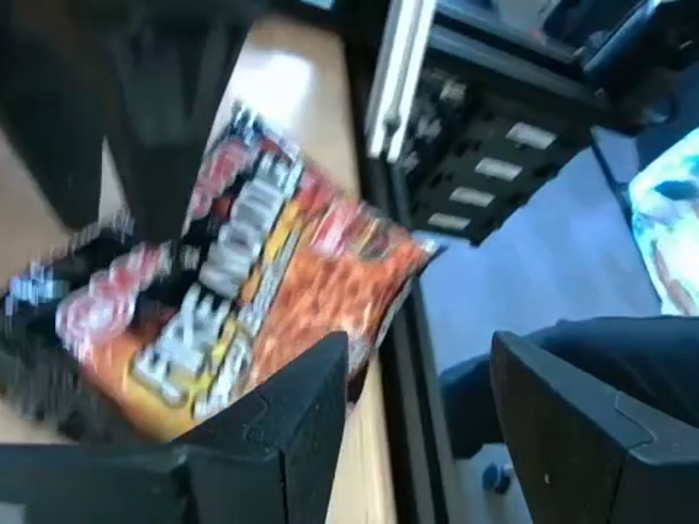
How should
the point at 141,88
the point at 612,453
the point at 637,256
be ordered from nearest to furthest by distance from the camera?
the point at 612,453 → the point at 141,88 → the point at 637,256

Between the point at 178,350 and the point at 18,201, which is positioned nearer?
the point at 178,350

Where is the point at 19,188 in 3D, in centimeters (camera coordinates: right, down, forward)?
(-12.9, -2.9, 19.0)

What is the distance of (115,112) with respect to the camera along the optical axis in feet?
0.44

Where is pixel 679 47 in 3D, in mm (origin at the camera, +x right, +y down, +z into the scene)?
(258, -168, 354)

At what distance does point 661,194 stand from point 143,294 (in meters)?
2.28

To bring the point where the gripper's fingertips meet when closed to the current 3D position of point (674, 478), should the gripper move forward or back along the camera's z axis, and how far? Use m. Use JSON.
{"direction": "back", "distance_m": 0.061}

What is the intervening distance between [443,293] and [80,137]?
1.26 metres

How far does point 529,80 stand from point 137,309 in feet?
1.12

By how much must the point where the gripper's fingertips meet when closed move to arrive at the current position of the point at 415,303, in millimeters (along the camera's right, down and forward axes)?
(17, 0, 120)

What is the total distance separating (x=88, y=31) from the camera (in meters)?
0.12

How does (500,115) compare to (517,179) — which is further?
(517,179)

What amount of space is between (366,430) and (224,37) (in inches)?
5.92

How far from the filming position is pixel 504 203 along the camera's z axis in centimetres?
47.6

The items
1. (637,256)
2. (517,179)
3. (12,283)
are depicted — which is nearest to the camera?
(12,283)

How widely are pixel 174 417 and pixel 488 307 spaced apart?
136.0cm

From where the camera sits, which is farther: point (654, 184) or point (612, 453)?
point (654, 184)

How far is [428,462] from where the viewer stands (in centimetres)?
19.2

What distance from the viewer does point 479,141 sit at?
0.41 m

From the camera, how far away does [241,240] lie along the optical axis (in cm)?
17.7

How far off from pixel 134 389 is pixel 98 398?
0.041 ft

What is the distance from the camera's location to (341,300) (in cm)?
17.8

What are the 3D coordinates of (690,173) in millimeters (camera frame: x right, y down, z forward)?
(1391, -359, 1837)

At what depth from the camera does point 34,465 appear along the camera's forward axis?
1.44 inches

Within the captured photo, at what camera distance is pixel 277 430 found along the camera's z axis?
0.206ft

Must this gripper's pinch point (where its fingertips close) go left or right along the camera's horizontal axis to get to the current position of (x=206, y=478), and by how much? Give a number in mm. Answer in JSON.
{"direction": "left", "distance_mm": 28}

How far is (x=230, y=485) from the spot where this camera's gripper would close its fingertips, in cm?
7.0
